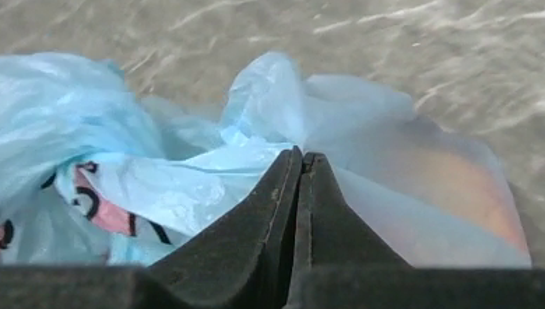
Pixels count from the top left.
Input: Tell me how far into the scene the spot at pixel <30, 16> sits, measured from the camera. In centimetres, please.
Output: 46.1
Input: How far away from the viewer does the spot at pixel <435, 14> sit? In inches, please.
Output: 14.1
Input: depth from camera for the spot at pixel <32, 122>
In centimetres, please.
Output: 20.3
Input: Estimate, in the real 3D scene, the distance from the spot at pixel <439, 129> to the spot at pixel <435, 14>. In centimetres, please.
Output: 7.6
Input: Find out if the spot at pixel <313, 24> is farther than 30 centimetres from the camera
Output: yep
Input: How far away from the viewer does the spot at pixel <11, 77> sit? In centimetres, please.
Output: 20.9
